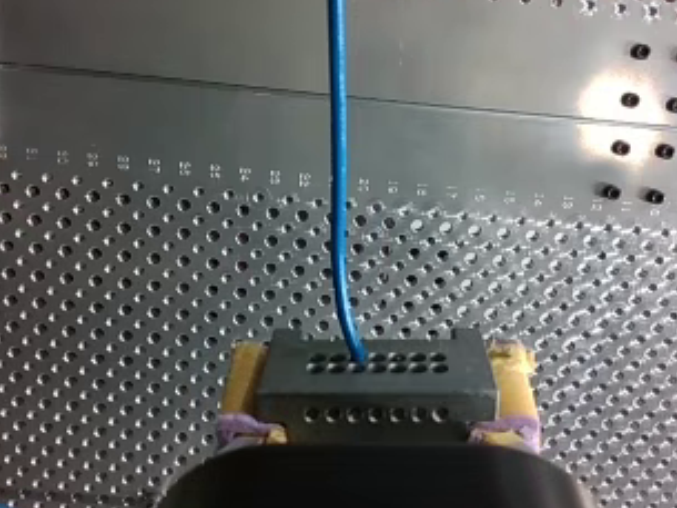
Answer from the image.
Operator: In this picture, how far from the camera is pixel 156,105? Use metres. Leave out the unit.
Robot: 0.446
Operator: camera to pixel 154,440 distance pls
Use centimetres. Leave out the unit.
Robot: 51.5
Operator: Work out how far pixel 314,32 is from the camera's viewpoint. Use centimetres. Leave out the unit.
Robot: 43.0
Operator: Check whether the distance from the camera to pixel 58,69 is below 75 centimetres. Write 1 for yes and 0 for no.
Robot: 1
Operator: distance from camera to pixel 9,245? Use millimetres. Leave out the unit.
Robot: 480
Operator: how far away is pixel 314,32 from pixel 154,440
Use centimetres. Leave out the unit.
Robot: 32.1
